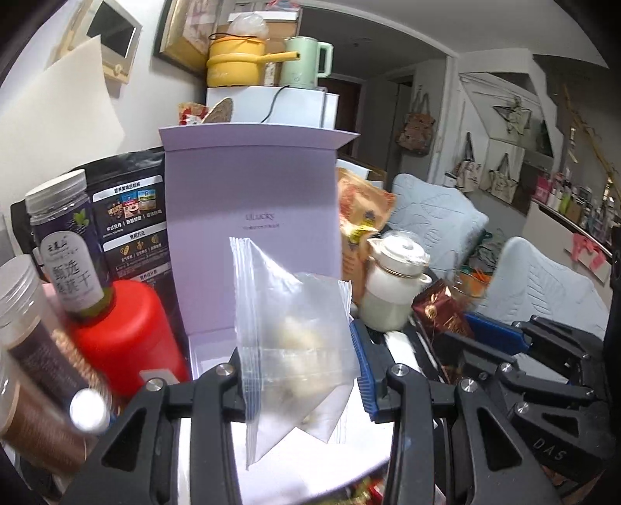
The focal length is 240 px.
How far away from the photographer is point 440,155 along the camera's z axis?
155.7 cm

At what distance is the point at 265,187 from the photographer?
0.271 meters

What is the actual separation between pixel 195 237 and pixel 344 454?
299 mm

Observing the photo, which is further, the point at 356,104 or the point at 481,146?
the point at 356,104

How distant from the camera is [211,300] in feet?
0.871

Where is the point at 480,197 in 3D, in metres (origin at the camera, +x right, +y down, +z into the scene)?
(1.669, -0.638, 1.821)

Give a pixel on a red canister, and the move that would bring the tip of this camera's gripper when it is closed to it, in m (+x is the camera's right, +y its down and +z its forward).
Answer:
(124, 330), offset (-0.147, 0.020, 0.012)

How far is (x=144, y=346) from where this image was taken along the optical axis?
152 millimetres

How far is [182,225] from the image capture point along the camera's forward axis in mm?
238

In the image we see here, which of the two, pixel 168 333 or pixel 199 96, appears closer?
pixel 168 333

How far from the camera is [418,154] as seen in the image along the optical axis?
1905 mm

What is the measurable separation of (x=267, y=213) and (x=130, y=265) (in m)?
0.174

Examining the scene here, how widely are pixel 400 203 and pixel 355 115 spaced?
126.77 inches

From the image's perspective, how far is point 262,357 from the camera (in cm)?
8.5

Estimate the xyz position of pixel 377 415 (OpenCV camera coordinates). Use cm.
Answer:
(2.3, 5.1, 6.5)

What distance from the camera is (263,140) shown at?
24.8 centimetres

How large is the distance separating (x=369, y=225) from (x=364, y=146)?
3469mm

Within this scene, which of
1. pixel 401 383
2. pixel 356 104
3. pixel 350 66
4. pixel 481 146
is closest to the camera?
pixel 401 383

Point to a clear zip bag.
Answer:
(295, 330)
